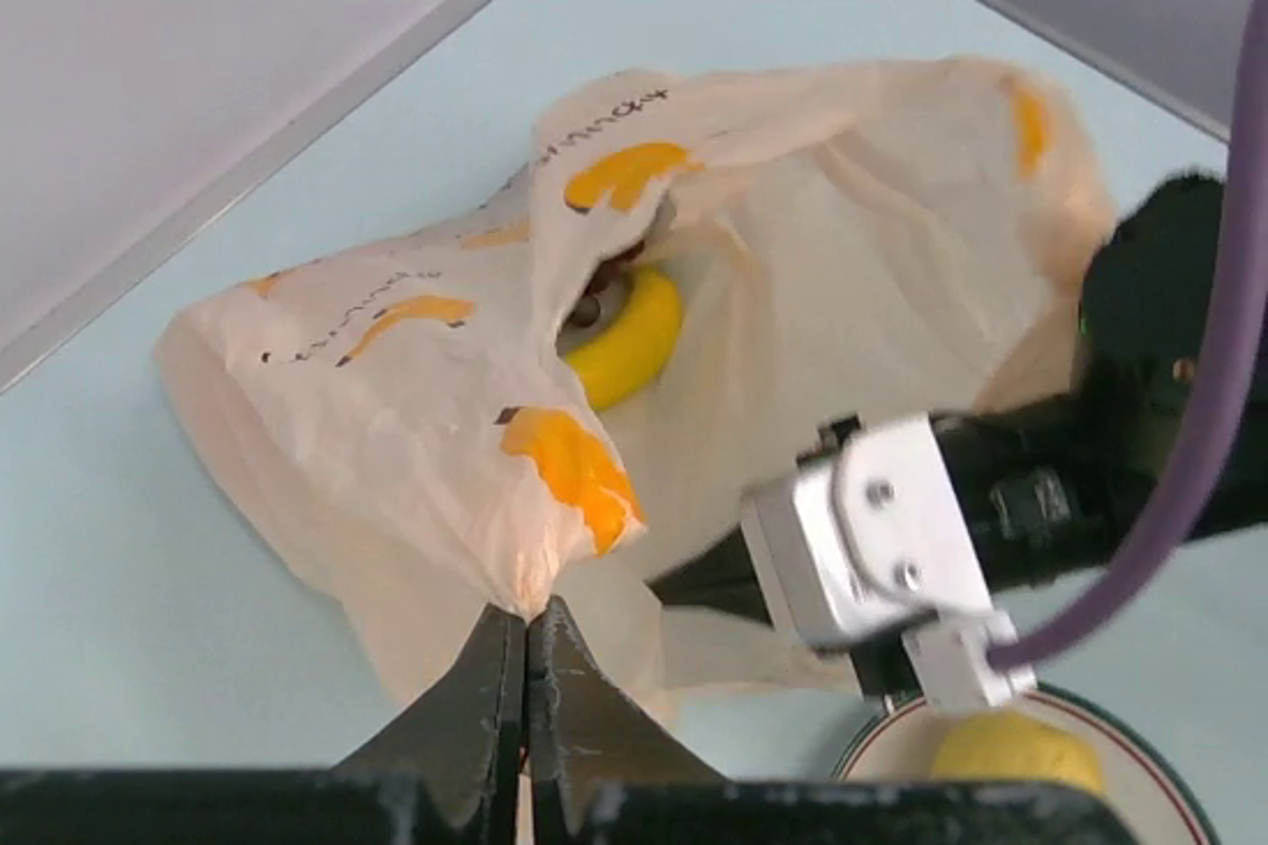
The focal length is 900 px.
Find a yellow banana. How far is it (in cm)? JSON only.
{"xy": [617, 363], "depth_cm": 46.1}
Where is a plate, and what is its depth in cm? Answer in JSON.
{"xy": [894, 746], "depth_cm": 43.8}
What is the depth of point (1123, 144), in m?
0.607
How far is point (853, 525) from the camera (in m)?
0.206
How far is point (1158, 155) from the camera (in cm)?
60.4
